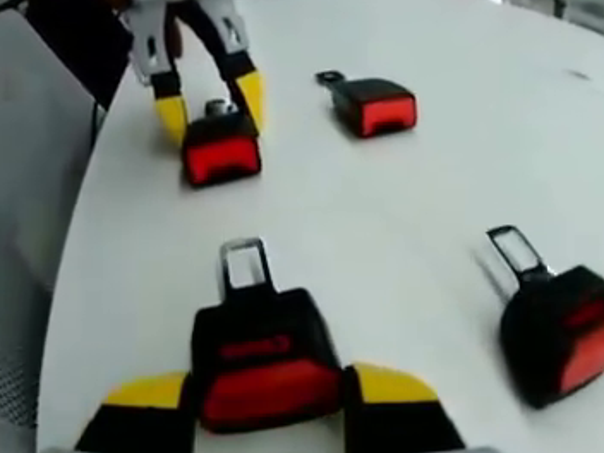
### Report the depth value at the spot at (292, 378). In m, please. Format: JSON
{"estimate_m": 0.105}

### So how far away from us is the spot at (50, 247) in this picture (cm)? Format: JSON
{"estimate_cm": 22.8}

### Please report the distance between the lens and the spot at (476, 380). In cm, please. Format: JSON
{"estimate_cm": 12.1}

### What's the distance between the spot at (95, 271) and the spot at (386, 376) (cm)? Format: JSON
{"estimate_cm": 16.3}

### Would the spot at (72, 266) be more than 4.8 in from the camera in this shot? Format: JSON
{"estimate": true}

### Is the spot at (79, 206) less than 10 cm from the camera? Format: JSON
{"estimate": false}

